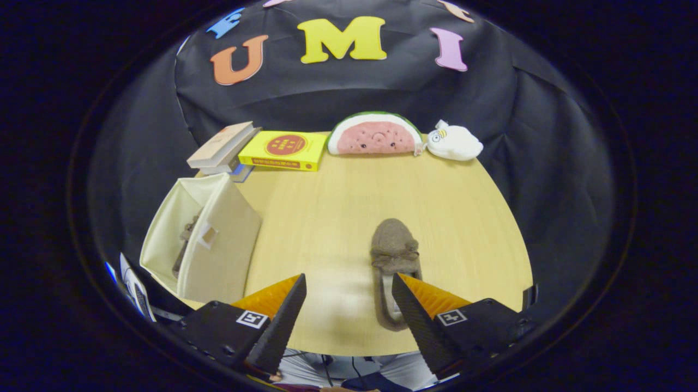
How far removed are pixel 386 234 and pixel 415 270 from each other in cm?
8.8

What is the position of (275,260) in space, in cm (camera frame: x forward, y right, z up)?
(29.9, -15.3, -13.9)

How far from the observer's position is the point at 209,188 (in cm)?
26.6

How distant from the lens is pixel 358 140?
1.664 feet

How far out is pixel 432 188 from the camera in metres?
0.461

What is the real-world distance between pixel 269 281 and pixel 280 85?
85.6 cm

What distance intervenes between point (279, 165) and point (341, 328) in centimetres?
50.0

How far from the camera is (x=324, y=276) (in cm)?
28.2

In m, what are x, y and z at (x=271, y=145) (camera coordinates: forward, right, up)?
(0.512, -0.274, 0.202)

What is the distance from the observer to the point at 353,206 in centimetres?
41.4

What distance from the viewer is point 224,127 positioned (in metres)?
0.695

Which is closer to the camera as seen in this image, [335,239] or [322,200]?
[335,239]

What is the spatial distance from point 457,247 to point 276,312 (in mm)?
373

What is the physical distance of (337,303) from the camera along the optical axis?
244mm

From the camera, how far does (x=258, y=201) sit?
1.354ft

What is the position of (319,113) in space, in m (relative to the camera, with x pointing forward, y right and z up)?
(0.718, -0.162, 0.455)

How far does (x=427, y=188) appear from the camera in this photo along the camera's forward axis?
1.515 feet

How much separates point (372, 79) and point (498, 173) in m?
0.914

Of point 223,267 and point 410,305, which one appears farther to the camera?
point 223,267

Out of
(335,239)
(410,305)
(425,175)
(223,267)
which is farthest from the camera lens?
(425,175)

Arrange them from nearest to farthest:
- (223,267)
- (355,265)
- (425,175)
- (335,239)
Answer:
(223,267) → (355,265) → (335,239) → (425,175)

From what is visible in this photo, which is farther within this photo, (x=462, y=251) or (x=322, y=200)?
(x=322, y=200)

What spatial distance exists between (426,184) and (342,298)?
0.399 meters
